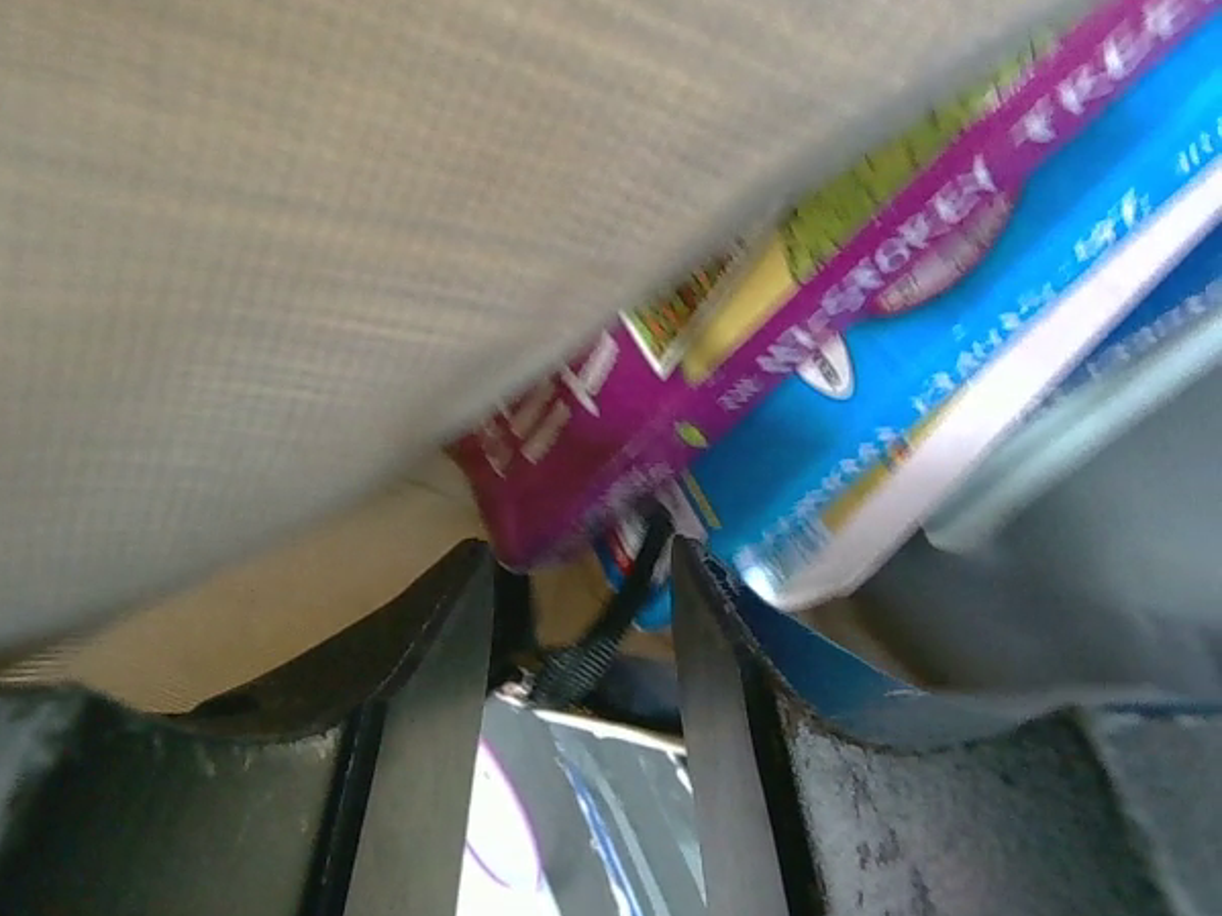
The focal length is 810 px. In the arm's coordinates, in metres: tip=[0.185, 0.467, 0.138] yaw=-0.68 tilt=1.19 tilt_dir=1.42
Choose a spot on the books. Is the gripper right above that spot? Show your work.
Books: at (896, 425)
Going straight down, the gripper lands at: (643, 550)
Offset right in the image ≈ 0.047 m
Offset up in the image ≈ 0.023 m
Image right, in the arm's axes = (cos(yaw), sin(yaw)) = (cos(-0.68), sin(-0.68)) = (0.778, -0.629)
Image up, in the arm's axes = (-sin(yaw), cos(yaw)) = (0.629, 0.778)
Move = offset right × image right + offset up × image up = 0.047 × (0.778, -0.629) + 0.023 × (0.629, 0.778) = (0.051, -0.012) m
New position = tip + move = (0.185, 0.467) + (0.051, -0.012) = (0.236, 0.455) m
Distance to move = √(0.051² + (-0.012)²) = 0.052 m
Lined up (within 0.02 m)? 0.052 ≥ 0.02, so no
